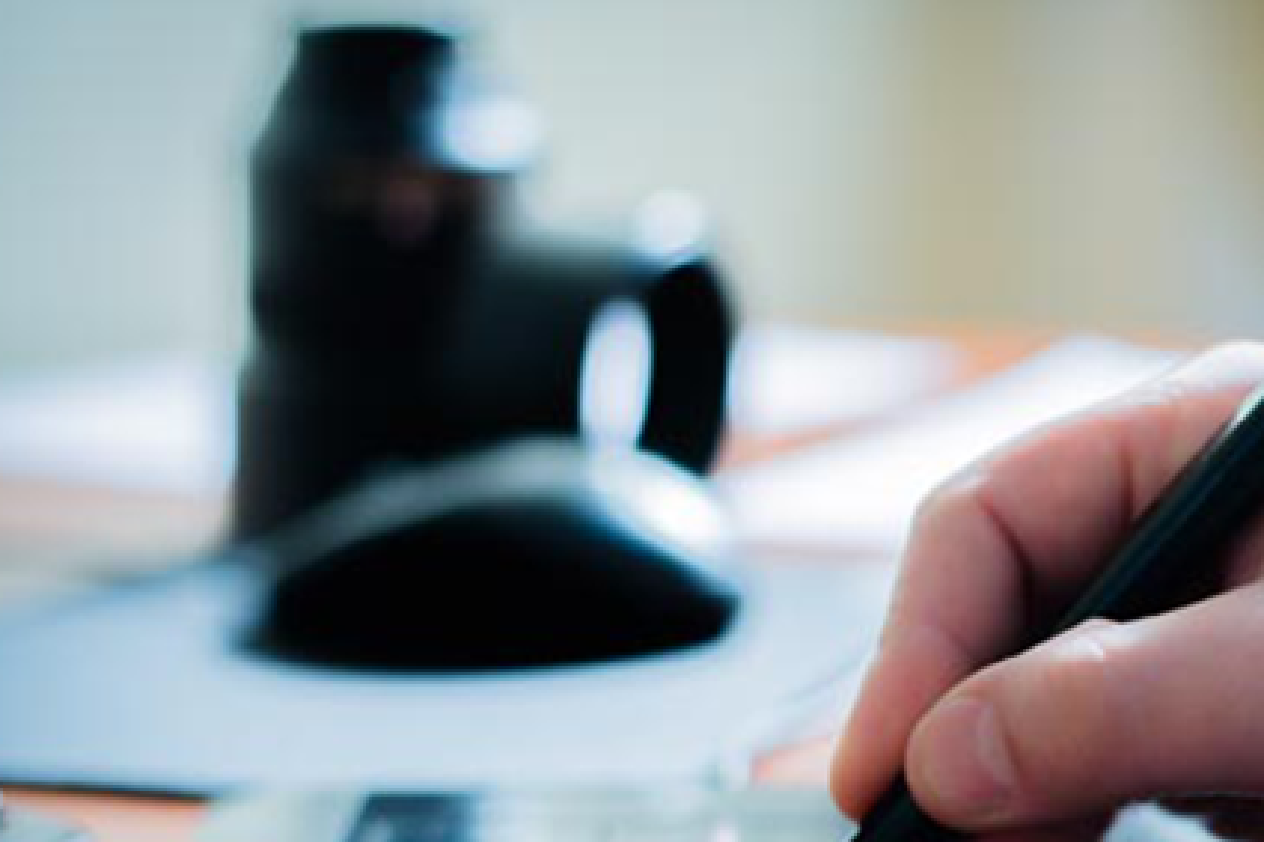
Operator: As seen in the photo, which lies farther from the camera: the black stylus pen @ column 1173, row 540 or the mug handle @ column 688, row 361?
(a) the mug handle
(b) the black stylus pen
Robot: (a) the mug handle
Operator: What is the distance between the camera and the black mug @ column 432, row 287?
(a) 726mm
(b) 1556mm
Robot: (a) 726mm
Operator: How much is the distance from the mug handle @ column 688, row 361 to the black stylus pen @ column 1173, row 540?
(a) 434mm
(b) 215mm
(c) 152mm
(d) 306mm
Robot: (d) 306mm
